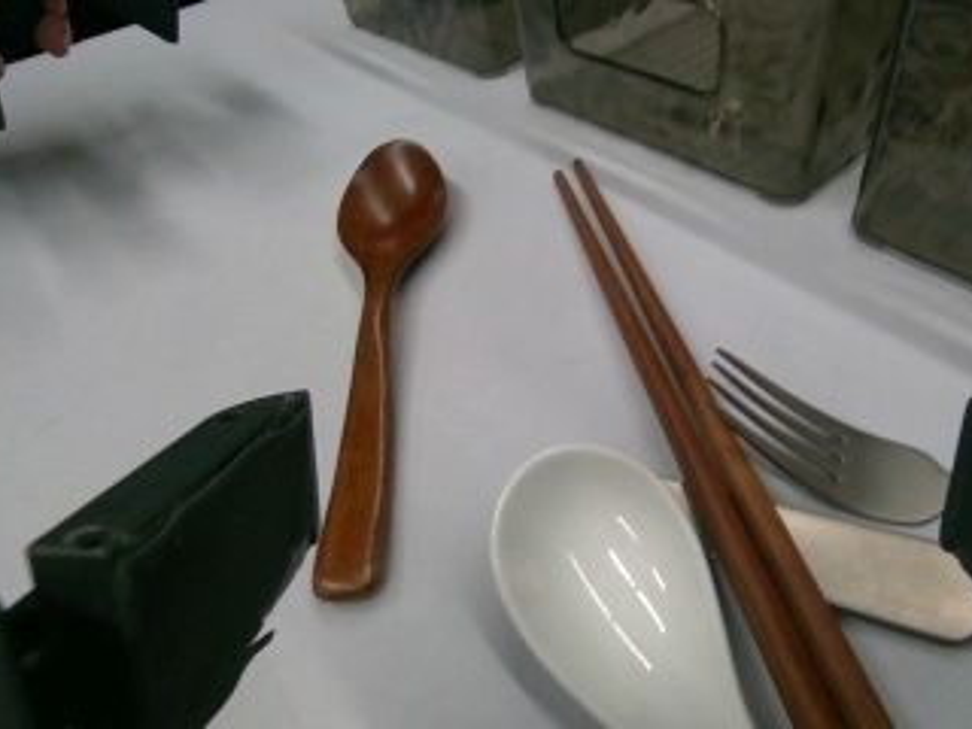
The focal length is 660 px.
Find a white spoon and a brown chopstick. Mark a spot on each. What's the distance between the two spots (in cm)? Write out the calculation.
White spoon: at (602, 584), depth: about 13.3 cm
Brown chopstick: at (782, 602), depth: about 12.9 cm
Offset in the image plane: about 3.5 cm
Depth offset = 13.3 - 12.9 = 0.4 cm
Total distance = sqrt(offset in the image plane^2 + depth offset^2) = sqrt(3.5^2 + 0.4^2) = 3.5 cm
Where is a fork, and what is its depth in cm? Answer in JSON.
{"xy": [876, 478], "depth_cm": 15.6}
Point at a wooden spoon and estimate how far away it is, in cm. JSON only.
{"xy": [393, 195], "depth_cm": 23.8}
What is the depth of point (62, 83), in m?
0.415
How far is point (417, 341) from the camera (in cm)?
21.1
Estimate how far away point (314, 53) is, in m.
0.393
